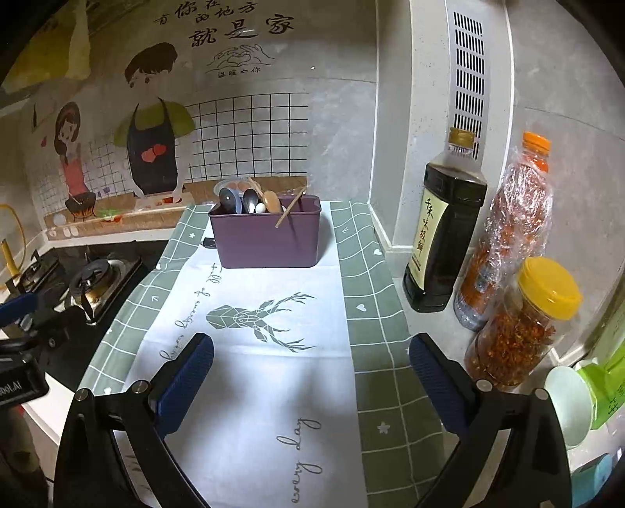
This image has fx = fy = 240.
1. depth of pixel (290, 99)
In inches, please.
I'd say 16.0 in.
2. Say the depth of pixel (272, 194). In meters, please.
Somewhere near 0.419 m.
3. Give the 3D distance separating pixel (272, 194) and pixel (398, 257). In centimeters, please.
The distance is about 24.7 cm.
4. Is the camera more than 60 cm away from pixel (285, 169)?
no
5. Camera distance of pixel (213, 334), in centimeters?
The camera is 30.0 cm from pixel (213, 334).
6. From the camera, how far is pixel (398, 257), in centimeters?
It's roughly 38.3 cm from the lens.
